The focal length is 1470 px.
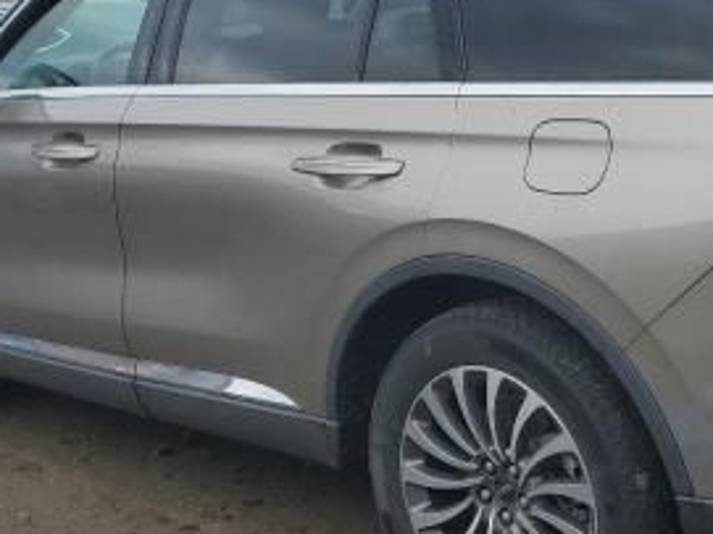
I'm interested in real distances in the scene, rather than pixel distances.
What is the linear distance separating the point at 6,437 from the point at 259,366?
6.25 ft

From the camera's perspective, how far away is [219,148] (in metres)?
3.88

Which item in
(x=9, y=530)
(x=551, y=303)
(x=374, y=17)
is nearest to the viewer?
(x=551, y=303)

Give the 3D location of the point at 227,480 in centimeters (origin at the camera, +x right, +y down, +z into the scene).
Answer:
(-41, 69, 482)

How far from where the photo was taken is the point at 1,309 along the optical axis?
191 inches

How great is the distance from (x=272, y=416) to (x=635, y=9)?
1.46 meters

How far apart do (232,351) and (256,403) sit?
15 centimetres

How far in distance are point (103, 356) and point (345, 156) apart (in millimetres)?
1286

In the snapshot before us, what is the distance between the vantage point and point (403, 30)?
139 inches

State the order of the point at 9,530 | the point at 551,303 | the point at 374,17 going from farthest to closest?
the point at 9,530
the point at 374,17
the point at 551,303

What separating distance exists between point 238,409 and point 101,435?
5.21ft

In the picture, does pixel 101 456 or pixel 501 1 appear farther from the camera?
pixel 101 456

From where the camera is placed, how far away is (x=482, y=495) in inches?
132

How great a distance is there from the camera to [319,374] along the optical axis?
369 centimetres

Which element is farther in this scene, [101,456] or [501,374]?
[101,456]

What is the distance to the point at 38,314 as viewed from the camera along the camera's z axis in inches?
184

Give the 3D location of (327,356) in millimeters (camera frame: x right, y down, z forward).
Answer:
(-69, 220, 3644)

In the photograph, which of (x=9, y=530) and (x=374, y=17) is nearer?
(x=374, y=17)

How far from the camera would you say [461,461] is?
3.39 metres

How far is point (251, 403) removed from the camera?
12.8 feet

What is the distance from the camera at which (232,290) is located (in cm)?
388

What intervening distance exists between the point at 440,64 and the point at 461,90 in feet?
0.40

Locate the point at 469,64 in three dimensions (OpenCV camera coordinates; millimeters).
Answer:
(257, -461, 3339)
